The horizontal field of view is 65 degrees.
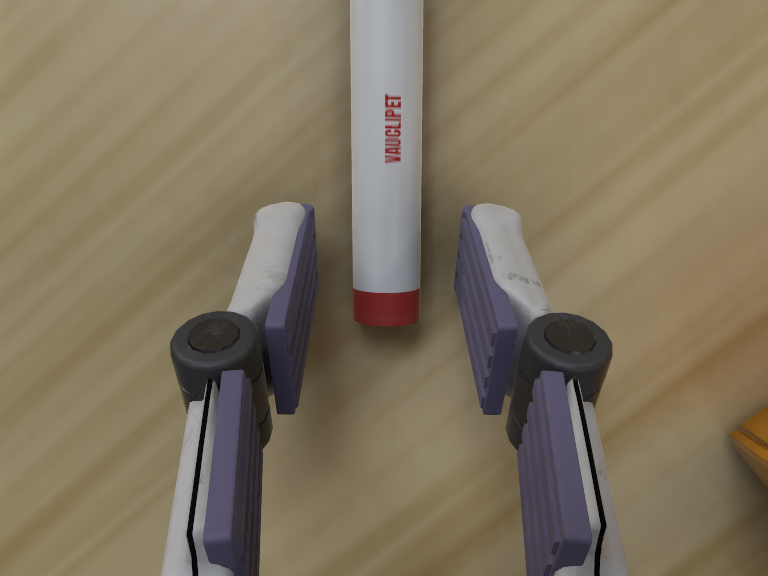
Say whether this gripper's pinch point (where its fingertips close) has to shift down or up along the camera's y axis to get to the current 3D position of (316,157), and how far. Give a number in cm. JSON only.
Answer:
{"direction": "up", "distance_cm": 3.2}

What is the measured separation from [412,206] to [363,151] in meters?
0.017

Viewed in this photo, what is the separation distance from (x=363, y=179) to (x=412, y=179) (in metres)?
0.011

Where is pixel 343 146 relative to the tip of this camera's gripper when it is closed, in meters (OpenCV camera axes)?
(-0.011, -0.035, 0.017)

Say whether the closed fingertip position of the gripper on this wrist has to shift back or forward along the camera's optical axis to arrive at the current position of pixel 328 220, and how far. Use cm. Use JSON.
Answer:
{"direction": "forward", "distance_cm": 2.0}

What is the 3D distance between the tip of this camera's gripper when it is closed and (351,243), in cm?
2.5

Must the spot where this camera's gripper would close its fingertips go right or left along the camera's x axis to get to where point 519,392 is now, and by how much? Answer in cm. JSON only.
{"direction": "right", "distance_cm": 2.4}

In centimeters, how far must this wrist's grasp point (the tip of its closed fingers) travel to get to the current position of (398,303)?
0.9

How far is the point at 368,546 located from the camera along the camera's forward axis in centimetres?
17.3

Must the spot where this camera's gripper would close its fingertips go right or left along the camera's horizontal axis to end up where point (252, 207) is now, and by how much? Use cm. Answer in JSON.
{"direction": "left", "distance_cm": 3.5}

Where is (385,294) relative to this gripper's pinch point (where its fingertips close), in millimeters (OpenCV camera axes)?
(-1, 3, 6)

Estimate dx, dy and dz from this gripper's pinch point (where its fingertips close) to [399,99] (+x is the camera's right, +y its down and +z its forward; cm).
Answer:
(0.3, -4.1, -0.2)

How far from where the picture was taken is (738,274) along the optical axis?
0.528ft

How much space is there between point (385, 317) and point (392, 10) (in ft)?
0.226

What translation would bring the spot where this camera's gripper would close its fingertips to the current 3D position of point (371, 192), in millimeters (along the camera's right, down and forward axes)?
(-4, -21, 3)

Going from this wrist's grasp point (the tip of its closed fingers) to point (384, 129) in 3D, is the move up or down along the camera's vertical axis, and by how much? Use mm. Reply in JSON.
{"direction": "up", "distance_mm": 34}

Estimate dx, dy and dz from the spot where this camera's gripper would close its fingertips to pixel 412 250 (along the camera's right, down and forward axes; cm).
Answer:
(0.6, -0.8, 0.7)

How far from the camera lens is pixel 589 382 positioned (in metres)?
0.099

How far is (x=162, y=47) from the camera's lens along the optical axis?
148 mm

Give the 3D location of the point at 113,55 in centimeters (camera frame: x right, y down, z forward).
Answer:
(-6.7, -5.7, 14.8)
